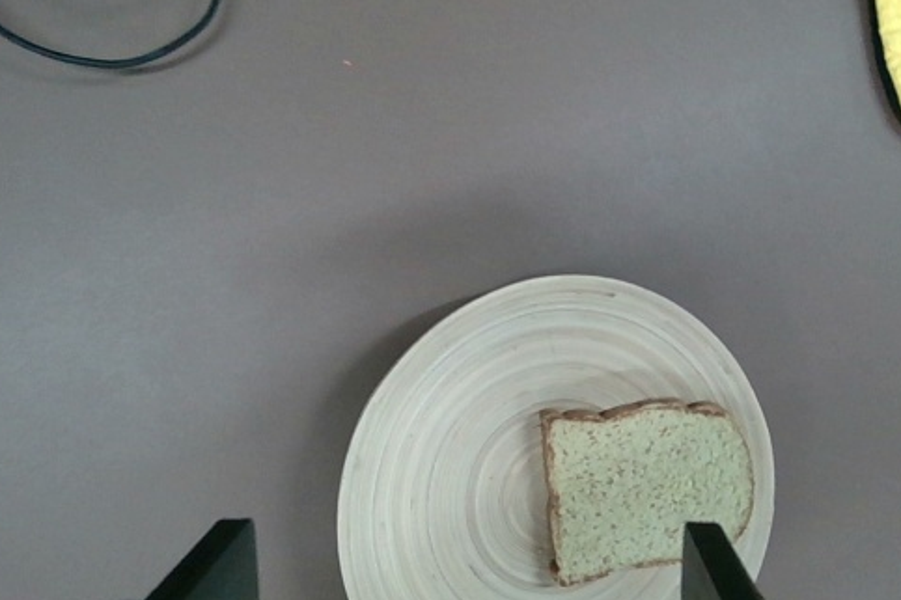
Operator: To get my fingers lined up with the plate seen at x=456, y=472, which way and how far do I move sideways?
Robot: 2.8cm to the left
Operator: What's the approach distance from the fingertips to the plate seen at x=456, y=472?
Robot: 29.8cm
